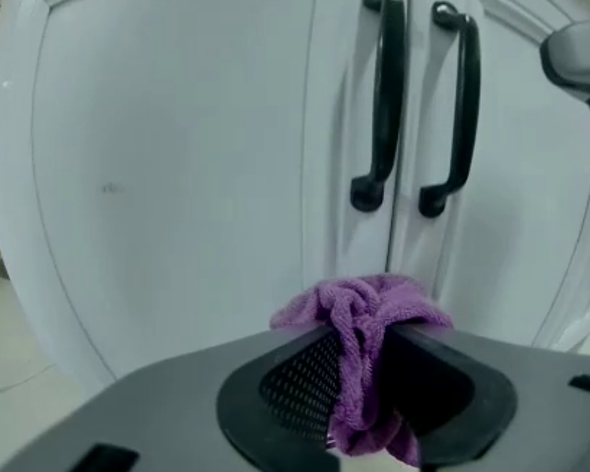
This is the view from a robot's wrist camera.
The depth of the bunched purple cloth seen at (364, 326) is 9 centimeters.
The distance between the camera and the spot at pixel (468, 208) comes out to 11 centimeters.
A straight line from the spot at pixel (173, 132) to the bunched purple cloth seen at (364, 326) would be 13 centimeters long.
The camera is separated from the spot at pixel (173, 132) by 11 centimeters.
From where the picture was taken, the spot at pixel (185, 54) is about 9 centimeters away.
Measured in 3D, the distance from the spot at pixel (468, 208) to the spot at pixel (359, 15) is 13 centimeters.
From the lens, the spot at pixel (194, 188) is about 12 centimeters away.
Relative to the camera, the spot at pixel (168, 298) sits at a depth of 15 centimeters.
